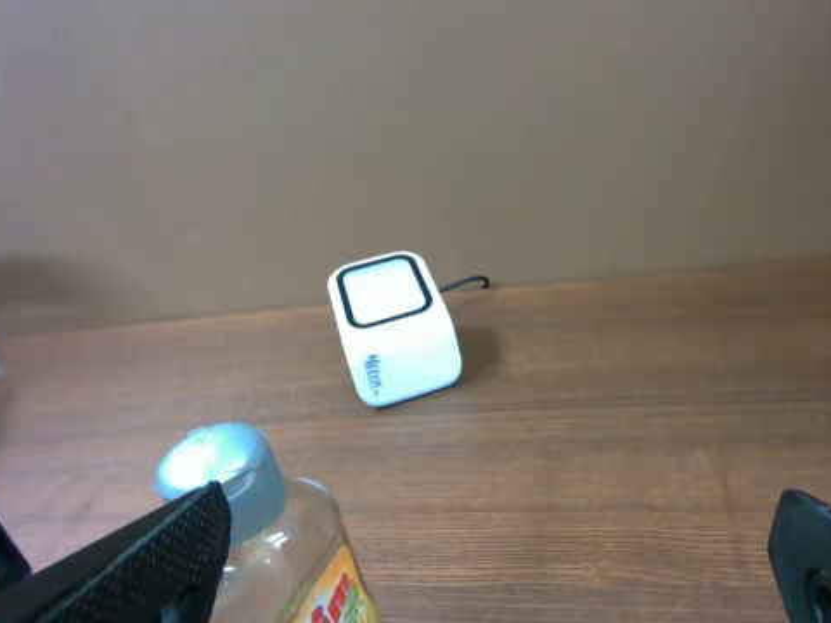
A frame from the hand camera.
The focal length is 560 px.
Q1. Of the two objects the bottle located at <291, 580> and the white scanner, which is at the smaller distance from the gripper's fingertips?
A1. the bottle

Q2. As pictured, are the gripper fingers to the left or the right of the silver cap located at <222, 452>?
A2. right

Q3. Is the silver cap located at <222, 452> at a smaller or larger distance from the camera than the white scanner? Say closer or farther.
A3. closer

